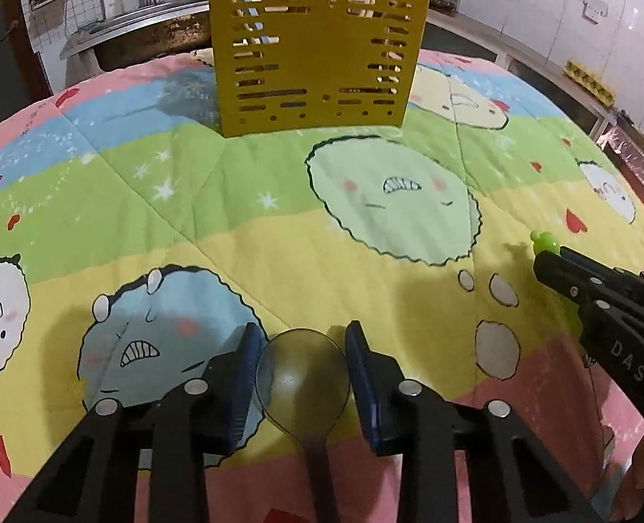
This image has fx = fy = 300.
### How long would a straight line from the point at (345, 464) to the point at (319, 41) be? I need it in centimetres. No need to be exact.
23 cm

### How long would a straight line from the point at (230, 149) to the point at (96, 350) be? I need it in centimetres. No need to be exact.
15 cm

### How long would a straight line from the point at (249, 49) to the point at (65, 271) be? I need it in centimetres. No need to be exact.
18 cm

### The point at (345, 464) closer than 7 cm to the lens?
no

